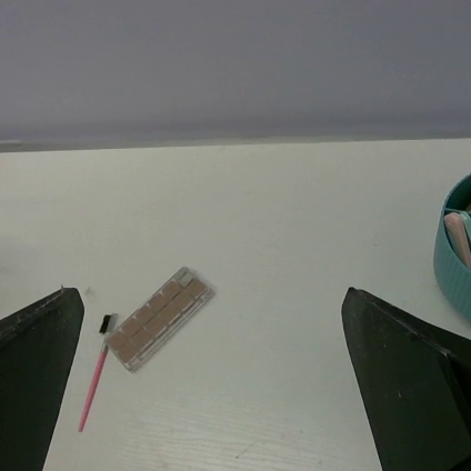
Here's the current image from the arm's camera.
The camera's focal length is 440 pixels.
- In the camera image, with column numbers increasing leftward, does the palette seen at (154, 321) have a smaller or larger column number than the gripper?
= larger
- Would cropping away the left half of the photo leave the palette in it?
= no
